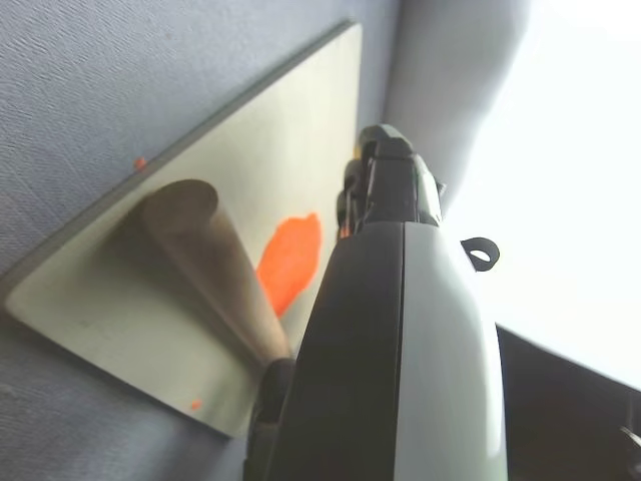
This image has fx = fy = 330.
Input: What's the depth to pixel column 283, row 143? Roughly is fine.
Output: about 179 mm
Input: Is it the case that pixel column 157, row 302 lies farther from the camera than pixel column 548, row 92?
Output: nope
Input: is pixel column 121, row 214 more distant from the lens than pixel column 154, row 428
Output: nope
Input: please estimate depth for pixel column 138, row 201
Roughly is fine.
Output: about 112 mm
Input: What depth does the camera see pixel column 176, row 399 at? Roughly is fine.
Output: about 185 mm
